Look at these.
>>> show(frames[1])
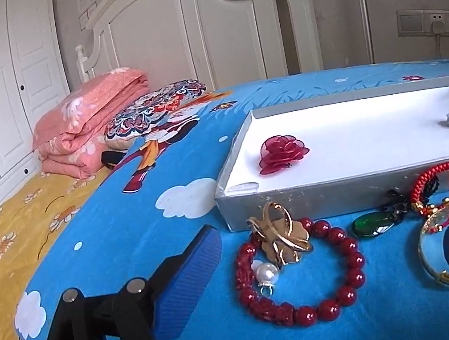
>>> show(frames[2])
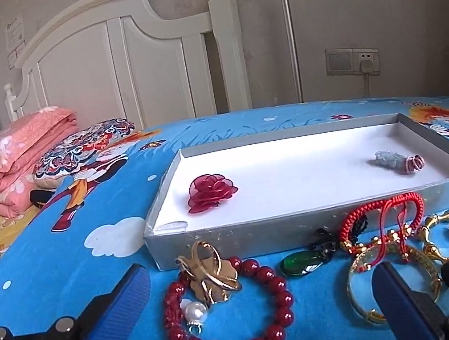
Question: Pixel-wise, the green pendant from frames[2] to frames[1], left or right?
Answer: right

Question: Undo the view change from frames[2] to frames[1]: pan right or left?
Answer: right

